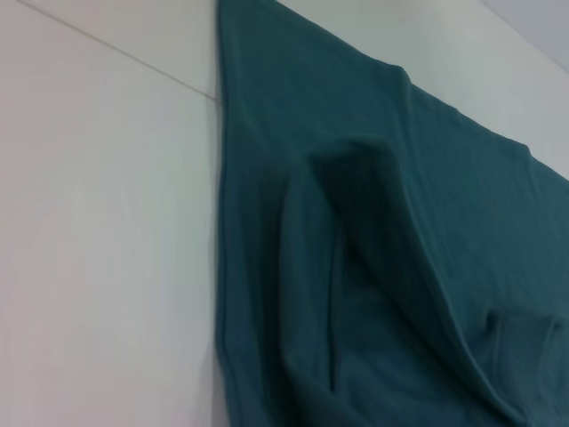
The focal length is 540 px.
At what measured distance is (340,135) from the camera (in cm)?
37.6

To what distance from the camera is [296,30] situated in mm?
425

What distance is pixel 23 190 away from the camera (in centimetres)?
21.1

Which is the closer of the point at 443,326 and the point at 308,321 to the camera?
the point at 308,321

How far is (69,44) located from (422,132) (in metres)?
0.295

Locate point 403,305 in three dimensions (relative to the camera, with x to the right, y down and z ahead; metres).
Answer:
(0.069, 0.049, 0.301)

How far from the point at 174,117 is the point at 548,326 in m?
0.300

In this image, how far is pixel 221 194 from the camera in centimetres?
27.7

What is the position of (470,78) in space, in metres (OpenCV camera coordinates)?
(0.220, -0.159, 0.626)

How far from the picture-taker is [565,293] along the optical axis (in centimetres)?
44.9

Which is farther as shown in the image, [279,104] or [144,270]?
[279,104]

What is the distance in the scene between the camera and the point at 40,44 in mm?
260

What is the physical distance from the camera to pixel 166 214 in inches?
9.73

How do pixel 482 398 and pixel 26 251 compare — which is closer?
pixel 26 251

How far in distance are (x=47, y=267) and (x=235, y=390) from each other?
86 millimetres

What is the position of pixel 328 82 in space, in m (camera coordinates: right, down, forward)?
(0.038, -0.101, 0.408)

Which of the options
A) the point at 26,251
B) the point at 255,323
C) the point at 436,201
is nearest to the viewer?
the point at 26,251

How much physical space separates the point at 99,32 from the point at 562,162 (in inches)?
22.48

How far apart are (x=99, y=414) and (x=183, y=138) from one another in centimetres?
14.7

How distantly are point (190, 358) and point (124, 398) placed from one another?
0.032m

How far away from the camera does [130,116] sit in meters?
0.269

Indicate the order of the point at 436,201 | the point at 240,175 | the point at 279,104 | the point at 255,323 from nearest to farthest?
the point at 255,323
the point at 240,175
the point at 279,104
the point at 436,201

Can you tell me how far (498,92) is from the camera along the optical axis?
0.662m
